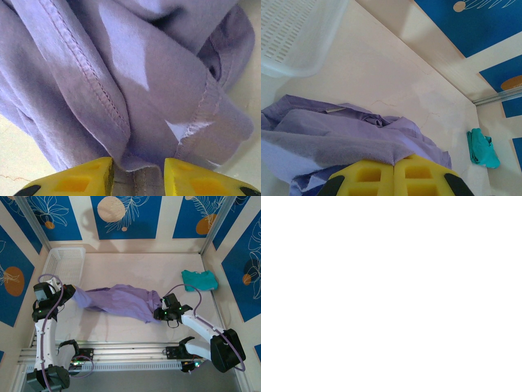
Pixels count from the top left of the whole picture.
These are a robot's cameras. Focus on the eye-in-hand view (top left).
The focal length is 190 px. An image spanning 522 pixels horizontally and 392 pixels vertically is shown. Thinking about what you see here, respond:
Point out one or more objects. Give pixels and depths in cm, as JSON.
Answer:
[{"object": "shirt", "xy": [142, 71], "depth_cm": 7.6}]

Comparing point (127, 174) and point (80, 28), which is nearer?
point (80, 28)

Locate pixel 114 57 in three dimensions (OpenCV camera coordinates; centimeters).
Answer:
(-0.7, -1.7, 8.0)

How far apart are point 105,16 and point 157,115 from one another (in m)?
0.047

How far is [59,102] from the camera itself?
0.101 metres

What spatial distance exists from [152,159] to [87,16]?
0.074 m

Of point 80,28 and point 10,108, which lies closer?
point 80,28

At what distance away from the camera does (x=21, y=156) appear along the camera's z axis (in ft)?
0.620

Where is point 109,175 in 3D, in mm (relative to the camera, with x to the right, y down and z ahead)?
(-9, 34, 82)

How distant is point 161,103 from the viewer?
0.080 metres

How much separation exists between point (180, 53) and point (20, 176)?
207 millimetres

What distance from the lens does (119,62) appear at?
8.0 centimetres

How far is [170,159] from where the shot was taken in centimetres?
8.5

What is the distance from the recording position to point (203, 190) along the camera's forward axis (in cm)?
7.1

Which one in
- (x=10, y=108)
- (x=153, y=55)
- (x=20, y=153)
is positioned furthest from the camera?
(x=20, y=153)

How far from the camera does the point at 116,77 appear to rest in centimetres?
8.3

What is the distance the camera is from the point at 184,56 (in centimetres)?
7.1
